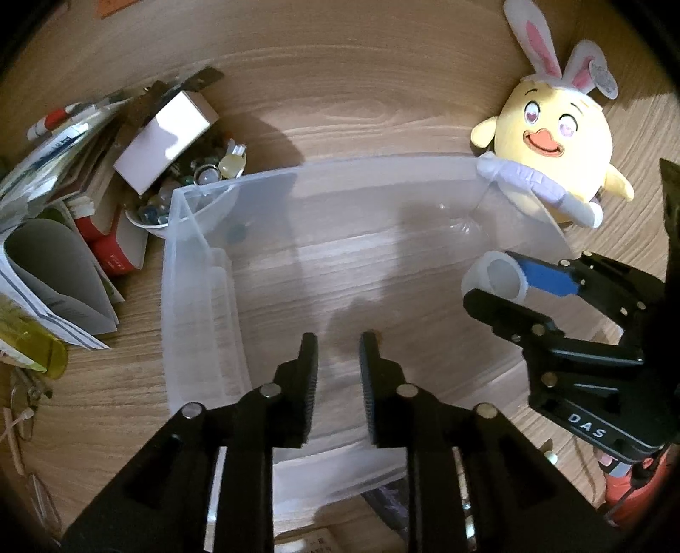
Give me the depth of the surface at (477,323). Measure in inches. It's about 7.2 inches away.
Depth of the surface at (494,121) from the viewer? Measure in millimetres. That's 247 millimetres.
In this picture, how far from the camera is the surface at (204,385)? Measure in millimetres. I'd say 97 millimetres.
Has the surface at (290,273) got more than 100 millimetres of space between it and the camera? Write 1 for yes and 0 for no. 1
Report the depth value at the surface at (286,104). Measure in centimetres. About 20.0 centimetres from the camera.
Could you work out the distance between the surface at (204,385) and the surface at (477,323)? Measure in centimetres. Roughly 19.0 centimetres in a straight line.
